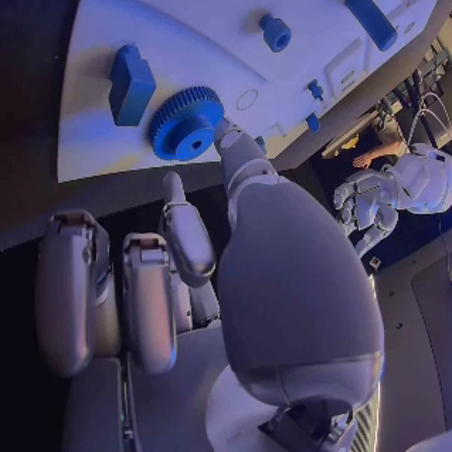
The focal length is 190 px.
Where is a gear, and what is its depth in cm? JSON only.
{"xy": [184, 123], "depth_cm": 12.4}
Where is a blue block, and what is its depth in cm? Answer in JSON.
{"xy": [131, 81], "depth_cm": 6.2}
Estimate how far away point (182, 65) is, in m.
0.098
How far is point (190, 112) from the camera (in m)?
0.122
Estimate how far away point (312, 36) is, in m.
0.116
